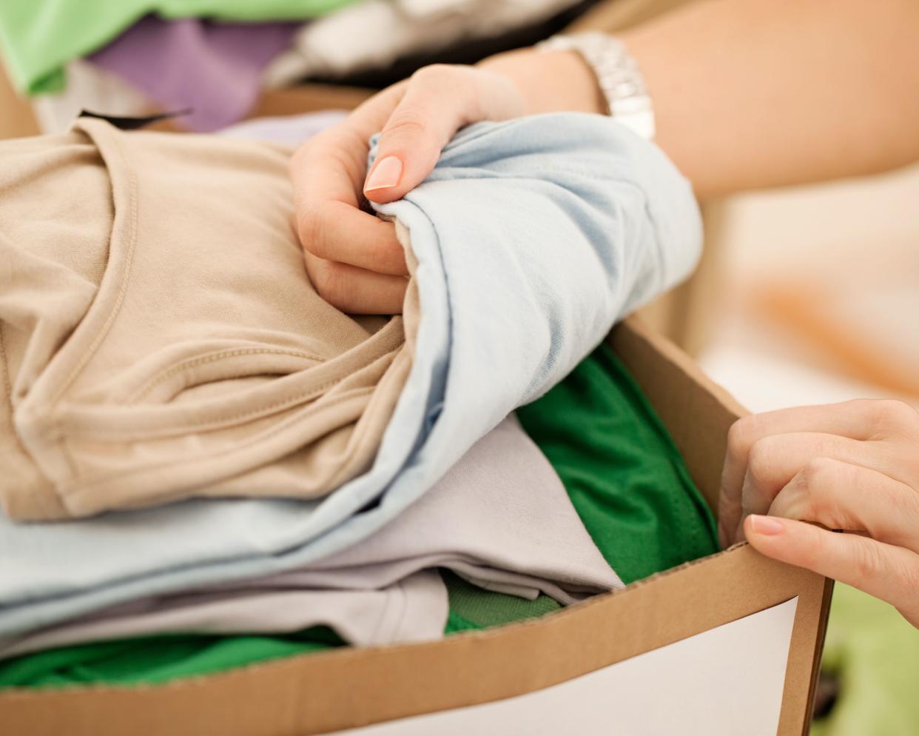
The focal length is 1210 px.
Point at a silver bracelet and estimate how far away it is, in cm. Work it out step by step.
Position in the image: (612, 77)
Endpoints: (576, 33), (653, 138)
Apparent size = sqrt((653 - 576)^2 + (138 - 33)^2) = 130 px
Real size: about 6.0 cm
Distance from the camera = focal length * real size / apparent size = 1210 * 6.0 / 130 = 55.8 cm
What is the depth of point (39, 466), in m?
0.341
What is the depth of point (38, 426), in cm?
33.7
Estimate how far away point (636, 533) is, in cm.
42.3
